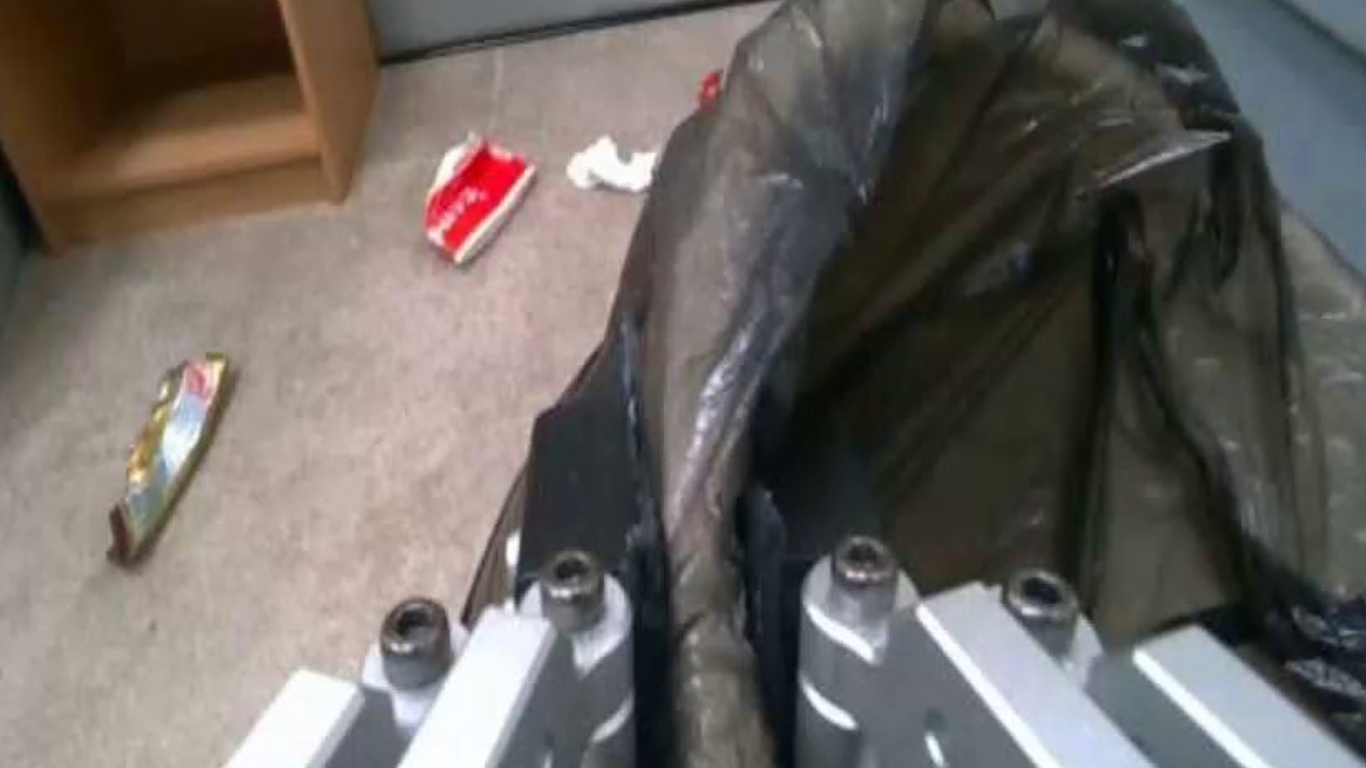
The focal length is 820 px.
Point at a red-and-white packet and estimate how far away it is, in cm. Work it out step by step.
Pixel: (480, 183)
Edges: (436, 247), (502, 149)
Size in pixels = √((502 - 436)² + (247 - 149)²) = 118 px
Actual size ≈ 14.4 cm
Depth = focal length × actual size / size in pixels = 820 × 14.4 / 118 = 100.1 cm
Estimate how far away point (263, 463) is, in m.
0.793
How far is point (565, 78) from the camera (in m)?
1.212
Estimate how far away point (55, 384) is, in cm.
90.5
